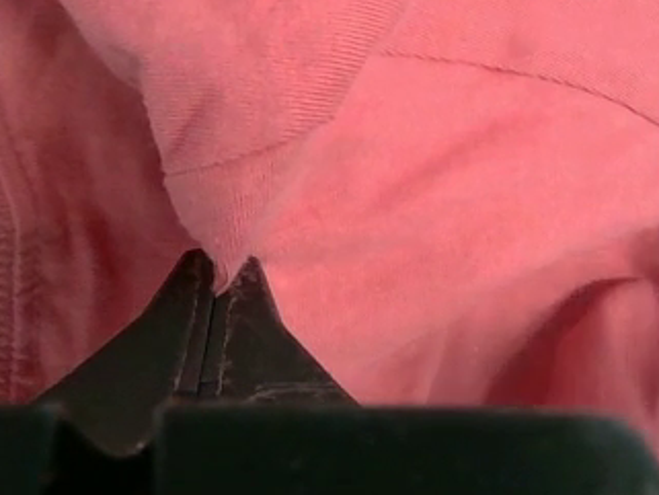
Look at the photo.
Question: Check which of point [294, 305] and point [637, 378] is farther from the camera.
Answer: Point [637, 378]

Question: closer to camera: point [358, 134] or point [150, 395]?
Answer: Point [150, 395]

Question: Depth of point [60, 374] from the viewer, in mm?
Answer: 172 millimeters

Question: What's the distance to point [483, 220] from the camera position, in mm?
Answer: 190 millimeters

Question: Find the depth of point [35, 241]. Measure in mm.
Answer: 158 millimeters

